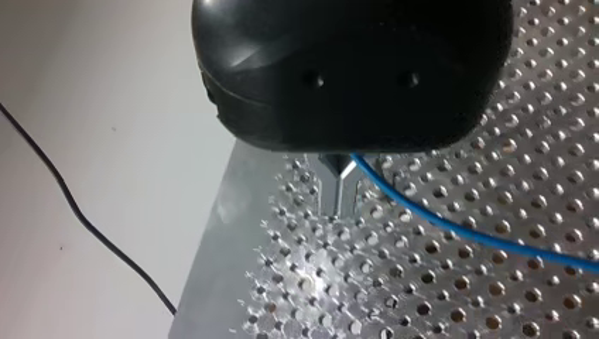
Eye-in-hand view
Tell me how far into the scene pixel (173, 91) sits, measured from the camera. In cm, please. 42.8 centimeters
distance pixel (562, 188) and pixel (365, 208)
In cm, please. 12.7 centimeters
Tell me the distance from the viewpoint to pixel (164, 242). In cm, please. 35.6 centimeters
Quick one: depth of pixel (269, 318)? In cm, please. 30.0 centimeters
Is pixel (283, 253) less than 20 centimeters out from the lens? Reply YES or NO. NO
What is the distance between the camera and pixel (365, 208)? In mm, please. 310 millimeters
